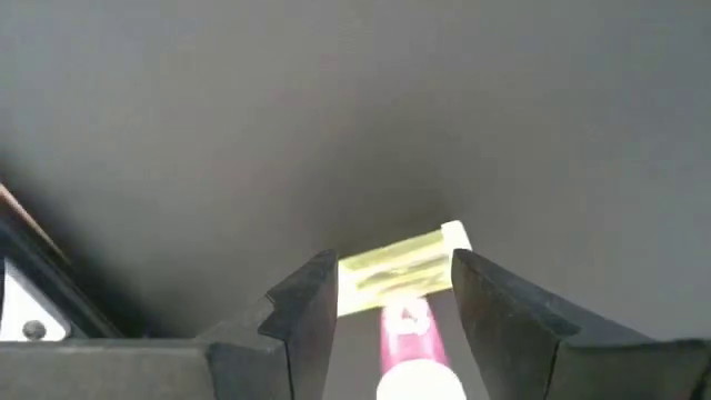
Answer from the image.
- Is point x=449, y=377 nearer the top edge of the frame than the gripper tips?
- No.
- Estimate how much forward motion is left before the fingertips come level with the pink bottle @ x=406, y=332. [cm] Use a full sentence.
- To be level with the pink bottle @ x=406, y=332, the gripper must still advance 0.5 cm.
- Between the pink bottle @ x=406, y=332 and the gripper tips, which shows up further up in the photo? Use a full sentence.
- The gripper tips are further up in the photo.
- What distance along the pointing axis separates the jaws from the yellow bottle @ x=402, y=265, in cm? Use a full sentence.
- The approach depth from the fingertips to the yellow bottle @ x=402, y=265 is about 2.8 cm.
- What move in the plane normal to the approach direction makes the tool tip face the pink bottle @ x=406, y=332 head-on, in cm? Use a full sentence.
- Along its own axes, the gripper should go toward the pink bottle @ x=406, y=332 by 0.6 cm right and 2.9 cm down.
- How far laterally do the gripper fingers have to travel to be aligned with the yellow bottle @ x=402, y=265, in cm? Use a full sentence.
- The off-center distance of the yellow bottle @ x=402, y=265 from the gripper centerline is 0.7 cm right.
